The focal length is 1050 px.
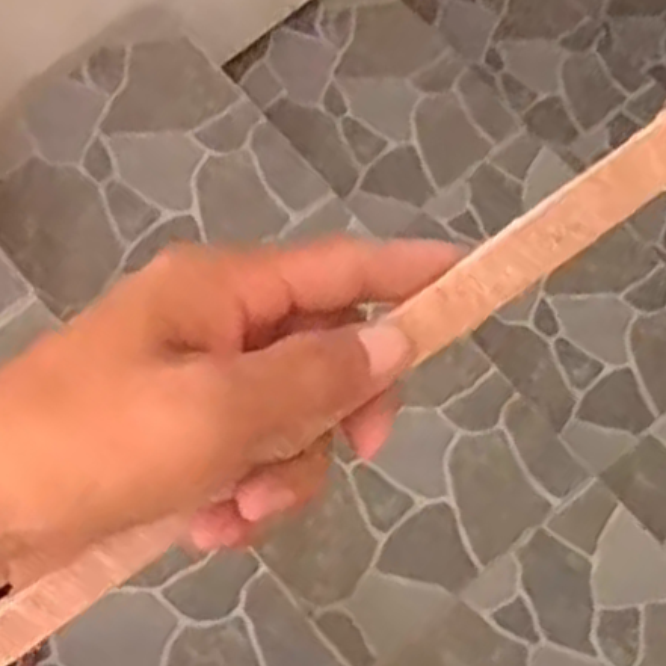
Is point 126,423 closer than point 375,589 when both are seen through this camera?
Yes

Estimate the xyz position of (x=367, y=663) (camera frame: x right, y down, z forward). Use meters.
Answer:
(0.033, 0.307, 0.947)

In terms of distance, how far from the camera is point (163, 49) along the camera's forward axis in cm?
115.4

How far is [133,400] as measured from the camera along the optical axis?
0.239 meters

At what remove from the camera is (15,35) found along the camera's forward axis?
1.046 m

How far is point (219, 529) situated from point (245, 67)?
44.92 inches

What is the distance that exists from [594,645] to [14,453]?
81.7cm

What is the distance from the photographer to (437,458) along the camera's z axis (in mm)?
1013

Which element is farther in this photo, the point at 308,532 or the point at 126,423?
the point at 308,532

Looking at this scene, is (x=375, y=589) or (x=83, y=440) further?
(x=375, y=589)

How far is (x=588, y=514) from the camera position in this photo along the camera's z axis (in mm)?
986

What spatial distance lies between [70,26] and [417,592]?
2.154 feet

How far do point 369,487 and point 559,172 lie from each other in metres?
0.517

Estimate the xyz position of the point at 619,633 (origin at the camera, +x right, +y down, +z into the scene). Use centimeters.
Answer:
(26.5, 27.8, 94.9)

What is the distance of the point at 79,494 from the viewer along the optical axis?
23.8 centimetres

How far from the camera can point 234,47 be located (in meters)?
1.312

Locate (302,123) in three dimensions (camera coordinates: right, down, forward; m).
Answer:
(-0.038, -0.257, 1.354)

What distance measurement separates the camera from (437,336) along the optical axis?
0.954 feet

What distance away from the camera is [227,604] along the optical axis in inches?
29.44

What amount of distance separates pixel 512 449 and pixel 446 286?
0.734 metres

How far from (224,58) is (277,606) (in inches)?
30.56
